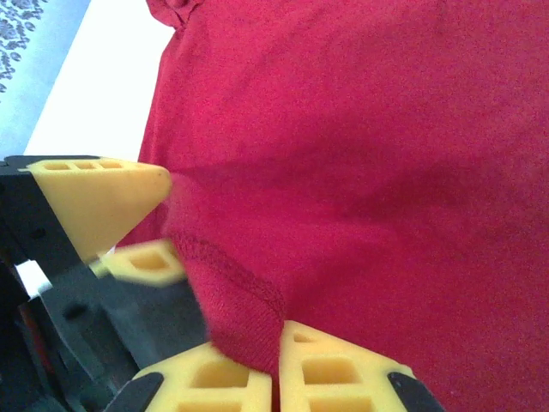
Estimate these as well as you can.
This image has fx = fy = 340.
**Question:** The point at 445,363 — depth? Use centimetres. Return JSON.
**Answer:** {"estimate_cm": 18.2}

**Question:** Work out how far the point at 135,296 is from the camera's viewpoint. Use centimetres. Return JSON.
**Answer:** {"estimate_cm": 8.6}

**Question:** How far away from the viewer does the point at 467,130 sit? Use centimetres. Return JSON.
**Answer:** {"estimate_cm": 21.6}

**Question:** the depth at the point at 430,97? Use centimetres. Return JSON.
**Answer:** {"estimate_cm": 23.5}

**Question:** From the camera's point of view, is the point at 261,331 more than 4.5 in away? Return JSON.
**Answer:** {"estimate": false}

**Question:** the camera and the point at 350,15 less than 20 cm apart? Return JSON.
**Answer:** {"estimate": false}

